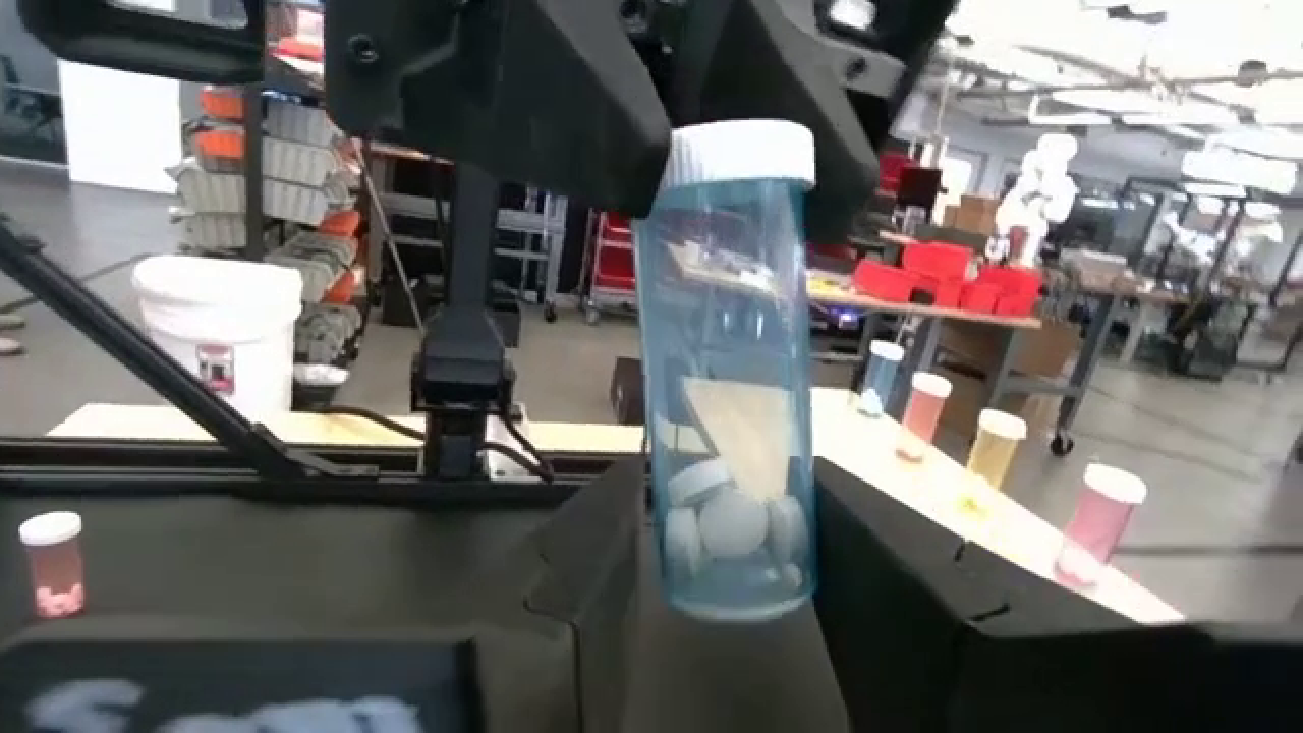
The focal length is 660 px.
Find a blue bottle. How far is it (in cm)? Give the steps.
Location: (721, 235)
Opposite edges: (724, 123), (726, 620)
Apparent span = sqrt((726 - 724)**2 + (620 - 123)**2) = 497 px
True span ~ 6.4 cm
Distance = focal length * true span / apparent span = 660 * 6.4 / 497 = 8.5 cm
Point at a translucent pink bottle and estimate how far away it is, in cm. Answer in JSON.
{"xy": [51, 530], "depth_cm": 38.9}
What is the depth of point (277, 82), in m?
2.235
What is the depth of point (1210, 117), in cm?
491.3
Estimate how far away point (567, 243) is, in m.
4.346
